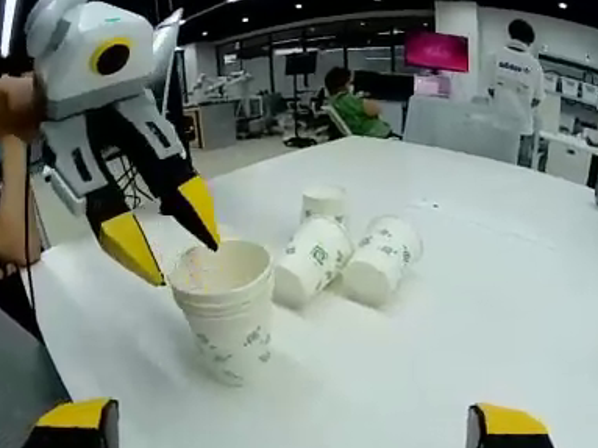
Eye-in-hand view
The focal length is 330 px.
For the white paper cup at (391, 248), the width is 5.3 cm.
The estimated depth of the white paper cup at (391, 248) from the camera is 32.3 cm.
